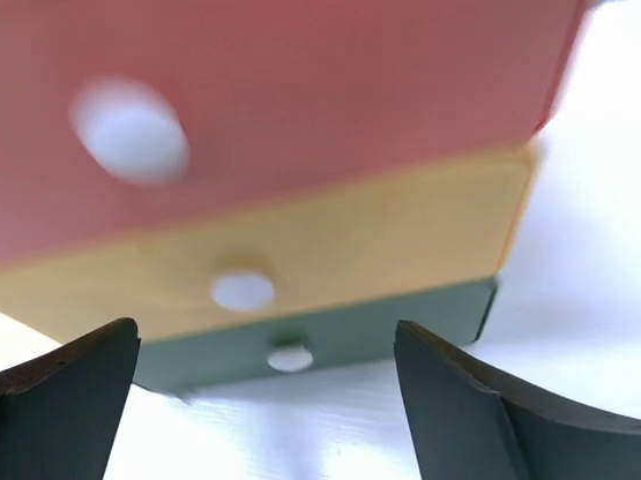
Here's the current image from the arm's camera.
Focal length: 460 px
the green drawer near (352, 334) left-right relation to gripper = Right
distance from camera to the white knob near (126, 126) = 9 centimetres
L/R of the white knob near (126, 126) w.r.t. gripper = Left
